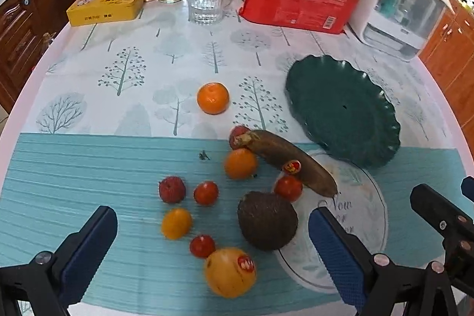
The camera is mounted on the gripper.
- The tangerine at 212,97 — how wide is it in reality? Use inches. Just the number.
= 1.9
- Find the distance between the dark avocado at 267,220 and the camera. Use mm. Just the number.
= 222
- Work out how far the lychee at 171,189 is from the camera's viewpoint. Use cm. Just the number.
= 25.6
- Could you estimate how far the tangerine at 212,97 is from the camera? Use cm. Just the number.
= 31.9
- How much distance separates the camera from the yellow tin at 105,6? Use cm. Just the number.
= 43.5
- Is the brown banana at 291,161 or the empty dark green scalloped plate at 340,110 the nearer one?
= brown banana
